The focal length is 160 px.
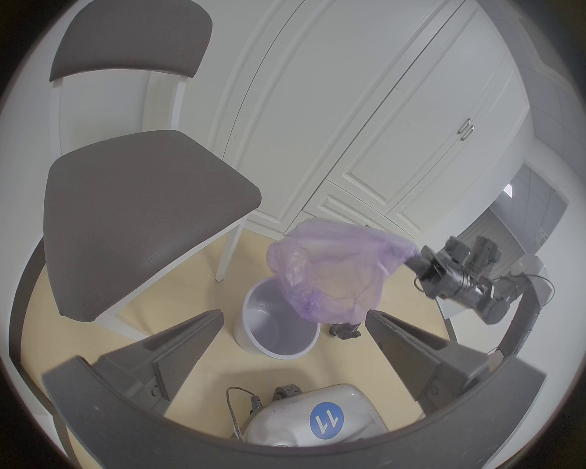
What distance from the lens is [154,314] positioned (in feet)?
1.243

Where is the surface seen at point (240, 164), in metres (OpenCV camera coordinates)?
(-0.204, -0.276, 0.567)

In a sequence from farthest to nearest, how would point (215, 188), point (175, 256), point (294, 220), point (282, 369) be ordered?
point (294, 220) > point (282, 369) > point (215, 188) > point (175, 256)

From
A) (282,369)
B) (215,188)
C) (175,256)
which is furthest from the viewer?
(282,369)

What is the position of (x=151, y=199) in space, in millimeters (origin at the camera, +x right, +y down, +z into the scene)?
(-208, -52, 181)

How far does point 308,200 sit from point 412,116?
21.61 inches

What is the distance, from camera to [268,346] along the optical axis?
500 millimetres

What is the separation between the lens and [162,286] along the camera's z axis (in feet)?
1.471

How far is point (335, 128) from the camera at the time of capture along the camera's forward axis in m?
0.474

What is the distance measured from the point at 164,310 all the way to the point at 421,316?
6.345 ft

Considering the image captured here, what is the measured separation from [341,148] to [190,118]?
1.843 ft

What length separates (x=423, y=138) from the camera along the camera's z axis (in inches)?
18.04

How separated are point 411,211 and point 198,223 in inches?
37.12

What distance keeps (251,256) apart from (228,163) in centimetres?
42.5

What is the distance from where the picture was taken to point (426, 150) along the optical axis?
1.613ft

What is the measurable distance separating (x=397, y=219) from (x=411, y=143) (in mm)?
417

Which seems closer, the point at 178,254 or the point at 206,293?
the point at 178,254

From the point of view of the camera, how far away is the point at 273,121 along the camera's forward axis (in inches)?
18.12

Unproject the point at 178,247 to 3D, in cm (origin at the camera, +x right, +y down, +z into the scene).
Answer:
(-14.6, 1.6, 17.4)

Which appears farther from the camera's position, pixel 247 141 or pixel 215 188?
pixel 247 141

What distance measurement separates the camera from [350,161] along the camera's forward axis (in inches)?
22.06

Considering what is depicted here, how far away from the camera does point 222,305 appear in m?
0.530

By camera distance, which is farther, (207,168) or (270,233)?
(270,233)
